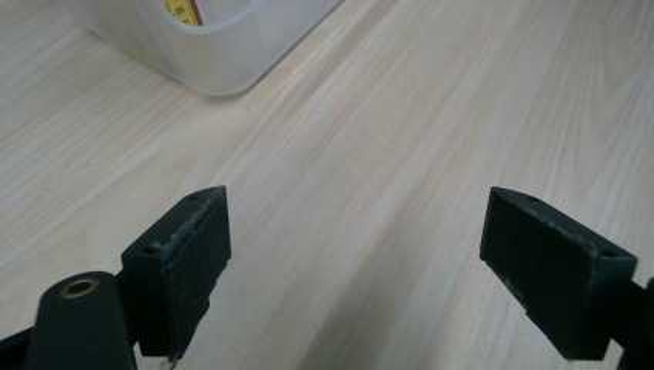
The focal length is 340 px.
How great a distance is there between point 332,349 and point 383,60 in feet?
0.527

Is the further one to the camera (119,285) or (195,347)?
(195,347)

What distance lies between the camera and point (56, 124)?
0.572 feet

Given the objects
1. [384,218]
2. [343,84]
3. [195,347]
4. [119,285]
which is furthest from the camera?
[343,84]

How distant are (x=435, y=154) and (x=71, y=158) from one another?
18.3cm

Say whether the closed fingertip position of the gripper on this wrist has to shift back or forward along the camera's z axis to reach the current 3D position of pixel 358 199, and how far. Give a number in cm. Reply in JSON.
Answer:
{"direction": "forward", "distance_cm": 4.6}

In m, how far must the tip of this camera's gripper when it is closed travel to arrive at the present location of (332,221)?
0.042

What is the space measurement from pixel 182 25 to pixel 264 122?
6.0 centimetres

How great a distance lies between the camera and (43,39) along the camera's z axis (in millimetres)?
203

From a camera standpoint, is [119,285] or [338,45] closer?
[119,285]

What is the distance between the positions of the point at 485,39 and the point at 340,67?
0.323ft

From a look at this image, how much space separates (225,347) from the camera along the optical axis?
128 mm

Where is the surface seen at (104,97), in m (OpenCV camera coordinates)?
(-0.123, -0.048, 0.184)

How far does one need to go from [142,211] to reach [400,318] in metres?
0.123

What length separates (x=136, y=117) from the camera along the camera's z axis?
0.583 feet

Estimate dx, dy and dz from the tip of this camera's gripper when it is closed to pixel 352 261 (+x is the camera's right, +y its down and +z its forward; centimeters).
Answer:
(0.1, 2.6, 3.2)

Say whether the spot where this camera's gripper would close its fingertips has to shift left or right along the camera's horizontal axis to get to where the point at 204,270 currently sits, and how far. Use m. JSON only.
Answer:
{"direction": "left", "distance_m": 0.038}

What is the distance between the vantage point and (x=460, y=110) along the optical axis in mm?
187

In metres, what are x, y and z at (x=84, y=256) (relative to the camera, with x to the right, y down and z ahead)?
(-0.104, 0.031, 0.143)

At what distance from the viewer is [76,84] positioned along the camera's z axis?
18.8cm

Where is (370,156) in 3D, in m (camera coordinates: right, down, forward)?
(0.022, -0.015, 0.171)

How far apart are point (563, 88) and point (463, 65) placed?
0.060m

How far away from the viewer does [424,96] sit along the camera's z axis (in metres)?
0.191

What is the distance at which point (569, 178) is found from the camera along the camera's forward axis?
16.8 centimetres

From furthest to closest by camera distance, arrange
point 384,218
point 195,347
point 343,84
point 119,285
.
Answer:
point 343,84 > point 384,218 > point 195,347 > point 119,285

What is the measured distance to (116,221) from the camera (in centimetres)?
15.1
